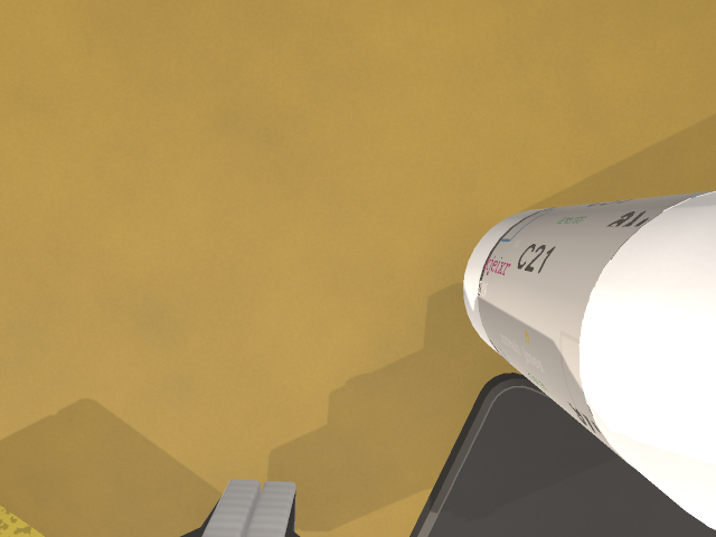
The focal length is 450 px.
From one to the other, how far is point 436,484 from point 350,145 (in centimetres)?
10.1

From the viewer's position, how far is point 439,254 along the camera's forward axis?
0.417ft

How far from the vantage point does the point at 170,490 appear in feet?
0.433

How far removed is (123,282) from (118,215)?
0.74 inches

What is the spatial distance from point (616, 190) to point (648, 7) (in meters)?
0.050

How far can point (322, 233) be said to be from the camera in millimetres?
126

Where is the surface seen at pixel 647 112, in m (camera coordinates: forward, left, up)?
(0.125, -0.081, 0.044)

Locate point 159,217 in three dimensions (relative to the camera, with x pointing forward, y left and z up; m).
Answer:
(0.125, 0.056, 0.014)

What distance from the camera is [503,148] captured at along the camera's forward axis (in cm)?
12.5

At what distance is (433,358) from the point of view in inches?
5.11

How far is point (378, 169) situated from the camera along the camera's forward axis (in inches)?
4.91

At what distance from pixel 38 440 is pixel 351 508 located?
94 mm

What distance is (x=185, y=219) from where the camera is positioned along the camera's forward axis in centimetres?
12.5

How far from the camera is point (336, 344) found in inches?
5.08
